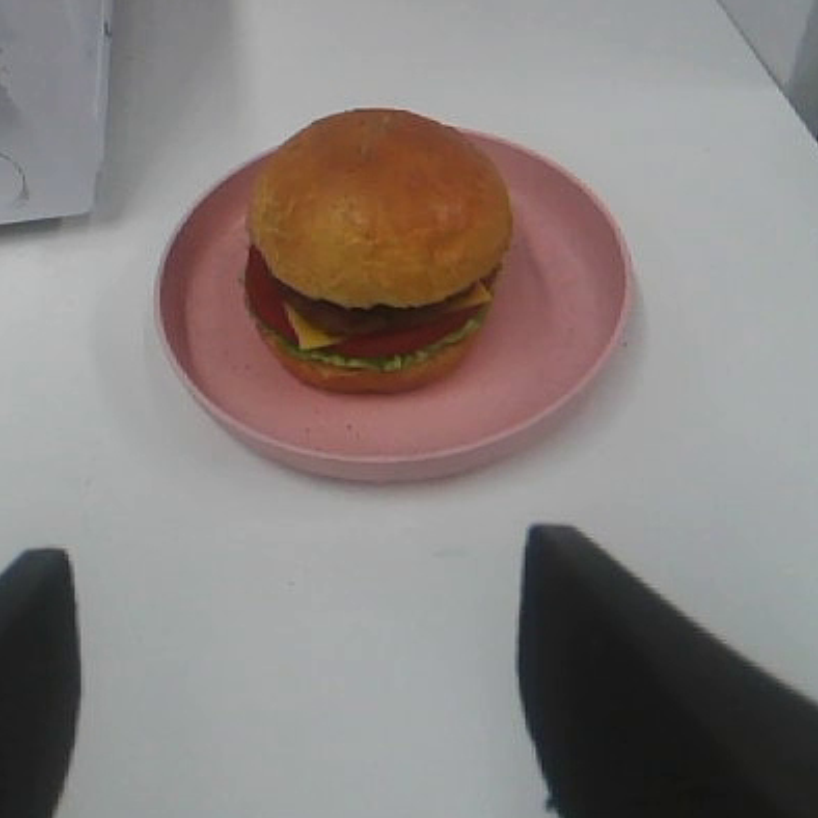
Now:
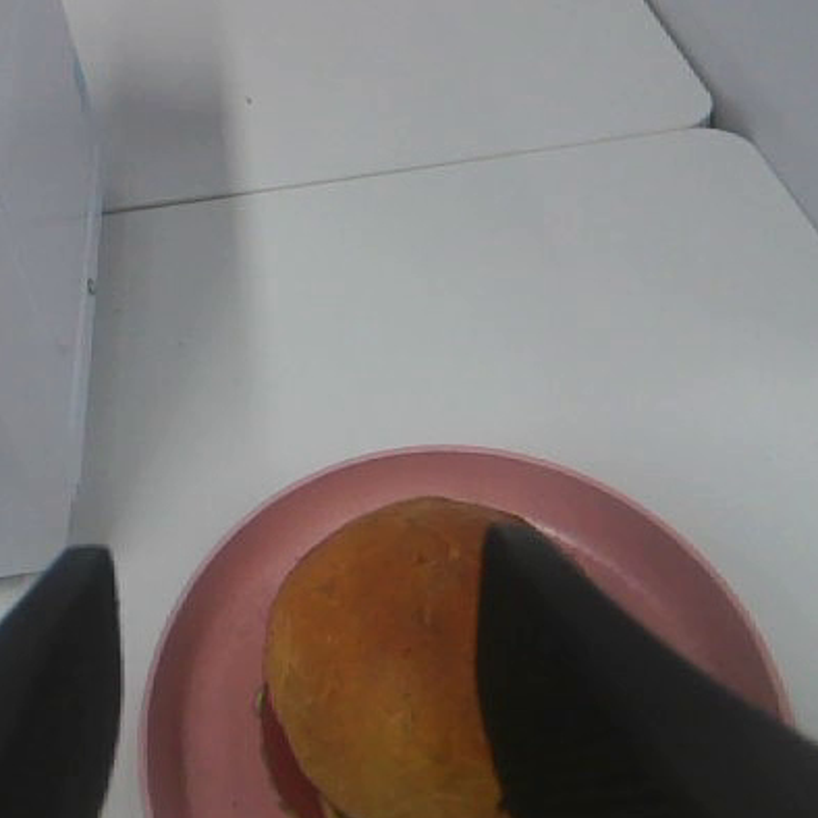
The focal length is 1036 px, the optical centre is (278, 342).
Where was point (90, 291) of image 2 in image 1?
[106, 32]
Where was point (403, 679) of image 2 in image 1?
[345, 187]
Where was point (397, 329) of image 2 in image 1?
[362, 68]
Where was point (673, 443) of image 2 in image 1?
[579, 141]
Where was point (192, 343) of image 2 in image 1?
[191, 80]
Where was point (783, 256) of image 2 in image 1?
[685, 14]
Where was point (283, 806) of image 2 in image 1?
[260, 328]
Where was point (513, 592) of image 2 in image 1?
on the gripper
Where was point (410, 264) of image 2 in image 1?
[375, 23]
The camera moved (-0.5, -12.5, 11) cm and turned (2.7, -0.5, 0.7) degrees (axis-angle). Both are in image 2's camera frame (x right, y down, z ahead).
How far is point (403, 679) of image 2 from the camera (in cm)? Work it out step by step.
Match in image 1: (345, 187)
Lens distortion: small
Without the rotation = (345, 187) rotated by (-2.7, 0.5, -0.7) degrees = (352, 236)
Parallax in y = 236 - 679 = -443 px
Pixels from centre = 236 - 342 = -106 px
Depth = (focal length · move down - pixels from centre · move ahead) / parallax = (1036 · (-12.5) - (-106) · 11) / (-443) = (-12950 - (-1166)) / (-443) = -11784 / (-443) = 26.6 cm
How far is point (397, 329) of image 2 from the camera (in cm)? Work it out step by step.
Match in image 1: (362, 68)
Lens distortion: small
Without the rotation = (362, 68) rotated by (-2.7, 0.5, -0.7) degrees = (367, 118)
Parallax in y = 118 - 329 = -211 px
Pixels from centre = 118 - 342 = -224 px
Depth = (focal length · move down - pixels from centre · move ahead) / parallax = (1036 · (-12.5) - (-224) · 11) / (-211) = (-12950 - (-2464)) / (-211) = -10486 / (-211) = 49.7 cm
